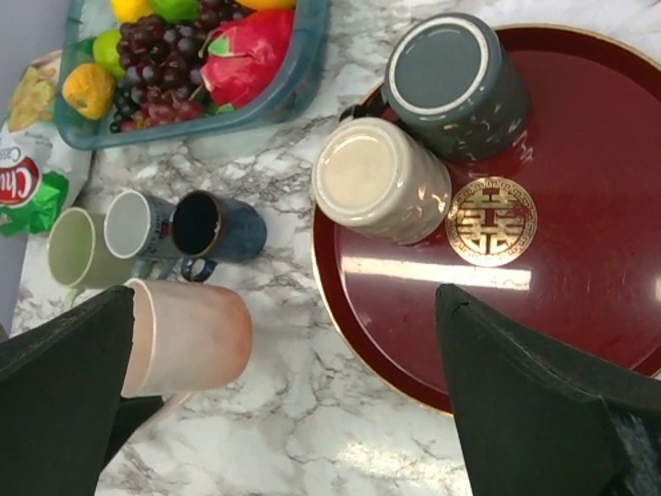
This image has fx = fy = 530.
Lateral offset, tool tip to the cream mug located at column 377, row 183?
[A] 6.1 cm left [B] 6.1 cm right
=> B
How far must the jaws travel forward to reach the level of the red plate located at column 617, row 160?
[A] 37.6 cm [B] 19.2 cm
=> B
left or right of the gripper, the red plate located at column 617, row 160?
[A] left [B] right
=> B
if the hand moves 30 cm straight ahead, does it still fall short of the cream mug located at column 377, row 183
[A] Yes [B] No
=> B
